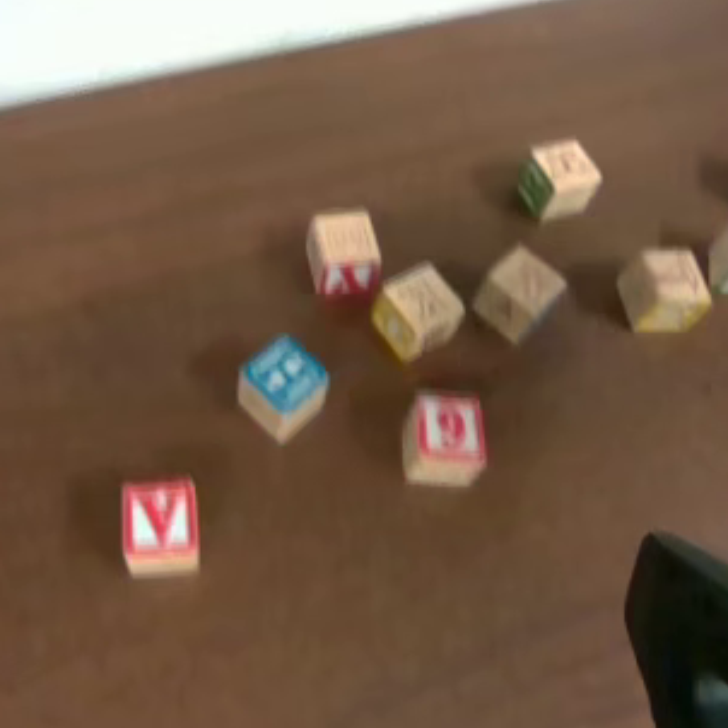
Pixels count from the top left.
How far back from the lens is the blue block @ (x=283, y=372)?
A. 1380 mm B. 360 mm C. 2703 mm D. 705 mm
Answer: B. 360 mm
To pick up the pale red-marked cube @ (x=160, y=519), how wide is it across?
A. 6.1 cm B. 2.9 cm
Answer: B. 2.9 cm
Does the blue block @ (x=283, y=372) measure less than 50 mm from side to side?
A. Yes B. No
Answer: A. Yes
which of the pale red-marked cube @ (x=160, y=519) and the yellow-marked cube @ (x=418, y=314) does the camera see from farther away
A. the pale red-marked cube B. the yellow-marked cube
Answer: B. the yellow-marked cube
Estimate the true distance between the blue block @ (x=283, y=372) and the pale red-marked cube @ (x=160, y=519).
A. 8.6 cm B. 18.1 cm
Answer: A. 8.6 cm
